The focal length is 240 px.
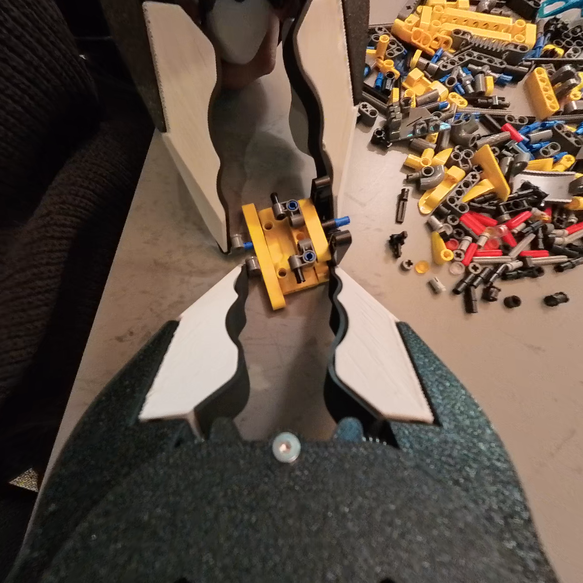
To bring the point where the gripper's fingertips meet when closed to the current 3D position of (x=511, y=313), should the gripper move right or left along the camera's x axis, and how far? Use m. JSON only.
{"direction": "right", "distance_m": 0.136}

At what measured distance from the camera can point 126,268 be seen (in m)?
0.156

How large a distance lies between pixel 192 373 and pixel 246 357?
7.4 centimetres

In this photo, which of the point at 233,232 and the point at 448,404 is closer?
the point at 448,404

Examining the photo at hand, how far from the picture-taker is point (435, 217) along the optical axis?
164 millimetres

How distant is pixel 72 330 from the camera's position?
15.0 centimetres

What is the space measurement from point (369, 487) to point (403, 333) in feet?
0.174

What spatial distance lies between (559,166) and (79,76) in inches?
12.33

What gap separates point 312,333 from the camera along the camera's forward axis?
14.8cm

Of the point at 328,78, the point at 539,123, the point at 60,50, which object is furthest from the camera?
the point at 539,123

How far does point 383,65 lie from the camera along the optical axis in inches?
7.26

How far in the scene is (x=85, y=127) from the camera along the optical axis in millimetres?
158

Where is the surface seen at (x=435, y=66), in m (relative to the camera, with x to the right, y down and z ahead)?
(0.107, -0.168, 0.182)

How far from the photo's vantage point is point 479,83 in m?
0.181

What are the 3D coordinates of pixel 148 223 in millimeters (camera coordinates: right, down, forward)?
(-95, -46, 163)

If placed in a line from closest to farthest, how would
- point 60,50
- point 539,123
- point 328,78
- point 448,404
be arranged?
point 448,404 → point 328,78 → point 60,50 → point 539,123

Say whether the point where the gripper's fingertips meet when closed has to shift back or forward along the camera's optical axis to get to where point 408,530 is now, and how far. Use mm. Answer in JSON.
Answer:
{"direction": "back", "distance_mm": 111}

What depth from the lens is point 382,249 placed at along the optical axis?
16.0 cm

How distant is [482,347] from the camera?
5.77 inches

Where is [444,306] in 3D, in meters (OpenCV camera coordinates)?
(0.095, 0.009, 0.152)

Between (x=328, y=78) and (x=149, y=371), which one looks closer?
(x=149, y=371)

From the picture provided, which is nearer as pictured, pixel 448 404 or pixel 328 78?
pixel 448 404

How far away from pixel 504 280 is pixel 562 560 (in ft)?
0.478

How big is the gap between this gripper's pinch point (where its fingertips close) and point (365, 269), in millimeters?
48

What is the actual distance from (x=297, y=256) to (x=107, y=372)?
12.9 cm

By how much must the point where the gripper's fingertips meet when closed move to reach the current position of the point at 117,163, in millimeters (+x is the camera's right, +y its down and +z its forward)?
(-118, -73, 14)

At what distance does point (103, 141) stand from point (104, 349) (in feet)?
0.446
